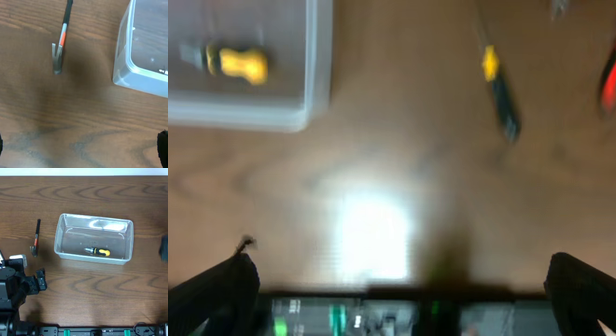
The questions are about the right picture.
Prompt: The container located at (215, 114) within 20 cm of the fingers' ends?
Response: no

